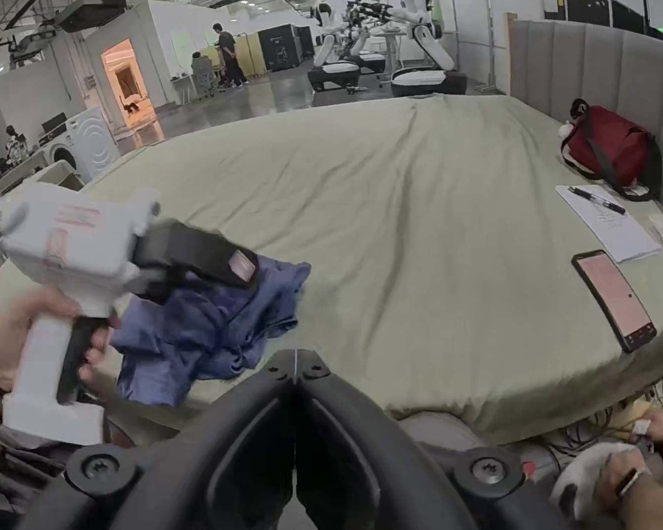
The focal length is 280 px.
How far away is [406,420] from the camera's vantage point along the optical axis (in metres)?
0.237

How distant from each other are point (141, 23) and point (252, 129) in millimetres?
7099

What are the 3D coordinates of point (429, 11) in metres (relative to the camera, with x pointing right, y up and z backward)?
(0.944, 2.128, -1.680)

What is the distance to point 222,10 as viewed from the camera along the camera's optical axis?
5064 mm

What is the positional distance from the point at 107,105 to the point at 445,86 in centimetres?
792.7

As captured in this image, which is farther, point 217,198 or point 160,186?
point 160,186

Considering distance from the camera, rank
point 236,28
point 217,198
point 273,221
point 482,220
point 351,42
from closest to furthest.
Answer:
point 482,220, point 273,221, point 217,198, point 351,42, point 236,28

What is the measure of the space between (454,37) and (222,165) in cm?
421.6

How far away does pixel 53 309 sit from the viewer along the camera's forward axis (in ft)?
0.486

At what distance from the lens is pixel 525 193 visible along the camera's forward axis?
0.437m

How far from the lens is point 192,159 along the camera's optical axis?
31.94 inches

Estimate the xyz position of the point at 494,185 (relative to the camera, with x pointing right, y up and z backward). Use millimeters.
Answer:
(310, 139, -466)

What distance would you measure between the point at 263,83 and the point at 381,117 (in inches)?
226.71

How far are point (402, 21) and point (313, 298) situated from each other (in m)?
2.646

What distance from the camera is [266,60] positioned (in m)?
6.067

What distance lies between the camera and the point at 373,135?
2.321ft

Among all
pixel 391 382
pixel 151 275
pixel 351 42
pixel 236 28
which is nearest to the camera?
pixel 151 275

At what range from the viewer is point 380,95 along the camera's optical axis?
2871 millimetres

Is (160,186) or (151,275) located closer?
(151,275)

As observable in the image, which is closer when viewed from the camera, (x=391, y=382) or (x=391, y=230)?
(x=391, y=382)

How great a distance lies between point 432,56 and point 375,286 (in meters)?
2.630

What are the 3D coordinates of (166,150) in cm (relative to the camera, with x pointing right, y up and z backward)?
(-68.9, 47.4, -98.4)

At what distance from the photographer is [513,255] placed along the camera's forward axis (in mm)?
347
